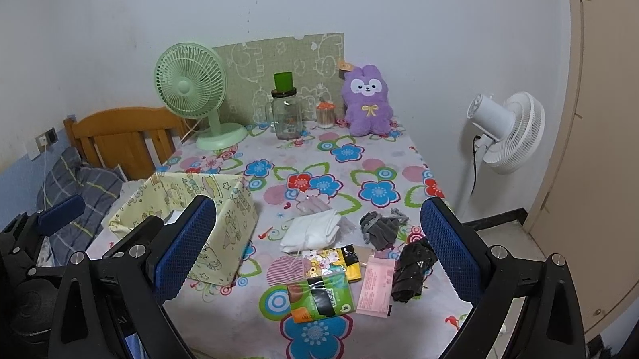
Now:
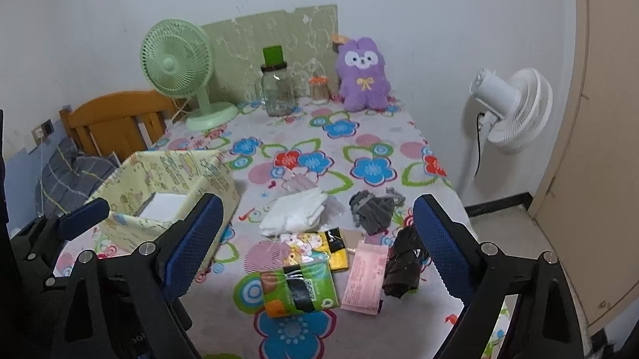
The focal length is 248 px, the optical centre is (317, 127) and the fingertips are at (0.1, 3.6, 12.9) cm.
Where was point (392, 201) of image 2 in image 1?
[397, 221]
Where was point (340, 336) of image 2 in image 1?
[356, 336]
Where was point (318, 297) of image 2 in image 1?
[338, 304]
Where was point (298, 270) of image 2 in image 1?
[320, 281]
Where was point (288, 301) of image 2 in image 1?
[312, 308]
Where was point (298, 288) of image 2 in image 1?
[320, 296]
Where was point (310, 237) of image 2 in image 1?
[328, 253]
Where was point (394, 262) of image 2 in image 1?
[401, 273]
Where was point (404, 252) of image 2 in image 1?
[409, 264]
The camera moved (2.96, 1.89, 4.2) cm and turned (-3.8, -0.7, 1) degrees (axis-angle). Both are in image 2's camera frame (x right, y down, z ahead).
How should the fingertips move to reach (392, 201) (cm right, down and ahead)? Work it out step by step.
In image 1: (397, 221)
Lens distortion: small
With the camera's turn undone = (397, 221) rotated by (3.8, 0.7, -1) degrees = (400, 202)
Parallax in x = 400 - 392 = 8 px, too small to triangulate
Estimated depth ≈ 31.5 cm
Right of the camera ≈ 10.1 cm
Down from the camera ≈ 10.0 cm
Offset = (right, down, depth) - fingertips = (10.1, 10.0, 31.5) - (0.1, 3.6, 12.9) = (10.0, 6.4, 18.6) cm
Between the fingers? no
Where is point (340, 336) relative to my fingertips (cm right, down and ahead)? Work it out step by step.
In image 1: (356, 336)
Lens distortion: too large to triangulate
Estimated depth ≈ 18.1 cm
Right of the camera ≈ 2.2 cm
Down from the camera ≈ 20.8 cm
Offset = (right, down, depth) - fingertips = (2.2, 20.8, 18.1) - (0.1, 3.6, 12.9) = (2.1, 17.2, 5.2) cm
Between the fingers? no
